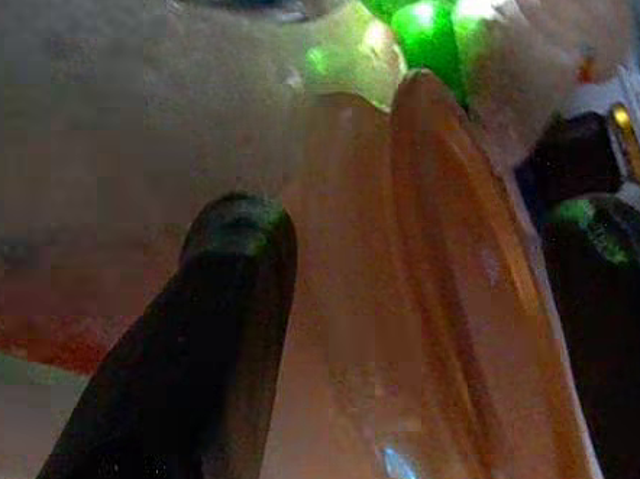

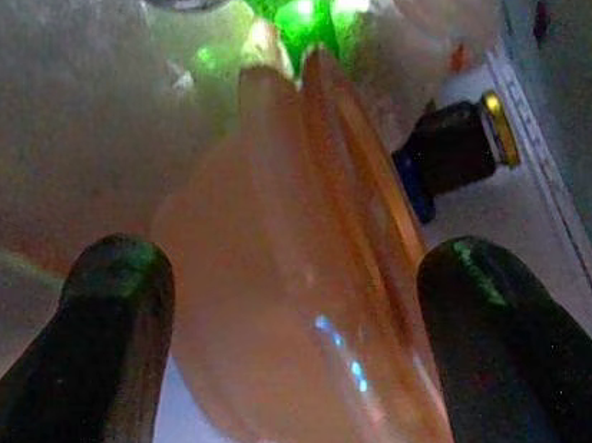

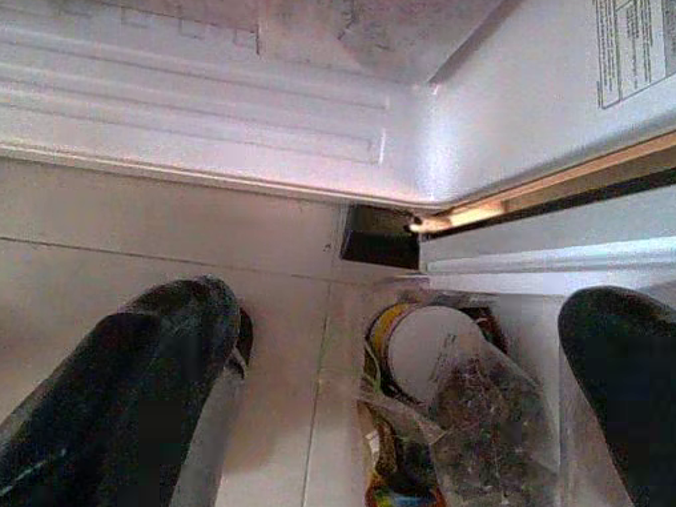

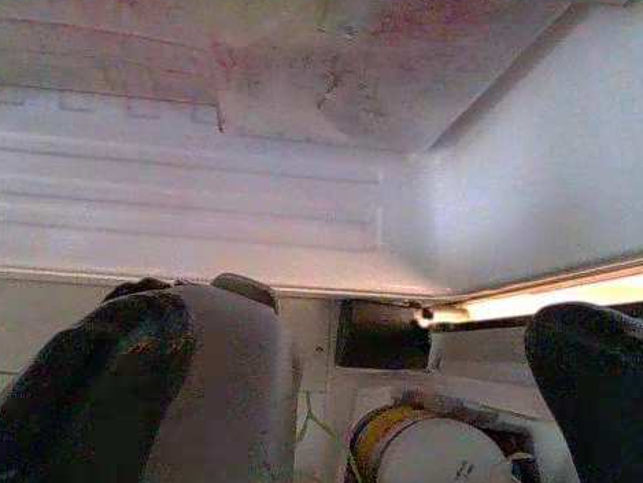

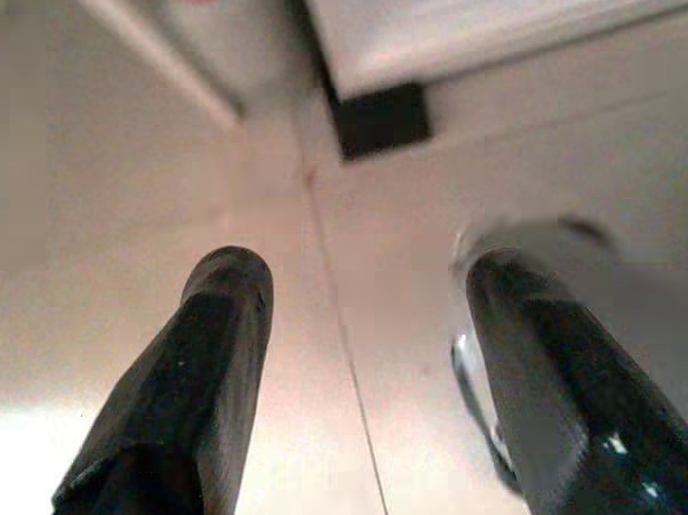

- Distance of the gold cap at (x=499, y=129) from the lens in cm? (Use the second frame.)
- ~46.5 cm.
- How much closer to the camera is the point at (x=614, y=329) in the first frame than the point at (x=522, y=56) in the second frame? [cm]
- 40.2 cm.
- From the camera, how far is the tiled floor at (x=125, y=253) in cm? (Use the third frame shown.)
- ~60.1 cm.
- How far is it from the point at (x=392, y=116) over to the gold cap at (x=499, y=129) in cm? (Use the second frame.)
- ~12.7 cm.
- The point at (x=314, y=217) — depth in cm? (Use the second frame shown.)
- ~11.9 cm.
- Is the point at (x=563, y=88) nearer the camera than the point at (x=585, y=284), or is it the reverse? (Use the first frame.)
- The point at (x=585, y=284).
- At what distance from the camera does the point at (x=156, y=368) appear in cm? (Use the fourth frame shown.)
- ~8.5 cm.
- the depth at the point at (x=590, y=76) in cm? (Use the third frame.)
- ~28.4 cm.
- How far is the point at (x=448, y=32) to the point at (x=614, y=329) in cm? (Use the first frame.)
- ~29.5 cm.
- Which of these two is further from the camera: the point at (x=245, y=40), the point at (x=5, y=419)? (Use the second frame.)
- The point at (x=245, y=40).
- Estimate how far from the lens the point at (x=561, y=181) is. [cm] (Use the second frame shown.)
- ~48.4 cm.
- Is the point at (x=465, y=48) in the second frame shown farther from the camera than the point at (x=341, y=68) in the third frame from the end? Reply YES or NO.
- NO.
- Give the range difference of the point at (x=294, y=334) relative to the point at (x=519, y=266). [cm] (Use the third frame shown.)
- ~25.7 cm.
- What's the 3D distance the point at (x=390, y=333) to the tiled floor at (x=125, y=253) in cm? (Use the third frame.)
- ~33.1 cm.
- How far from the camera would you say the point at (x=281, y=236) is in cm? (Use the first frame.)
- ~9.1 cm.
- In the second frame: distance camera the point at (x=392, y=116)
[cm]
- ~38.3 cm.
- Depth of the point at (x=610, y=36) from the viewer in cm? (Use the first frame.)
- ~34.1 cm.
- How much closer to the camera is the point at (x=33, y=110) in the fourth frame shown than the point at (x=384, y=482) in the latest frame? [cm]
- 13.3 cm.
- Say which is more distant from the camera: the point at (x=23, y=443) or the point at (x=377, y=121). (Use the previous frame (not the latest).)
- The point at (x=377, y=121).
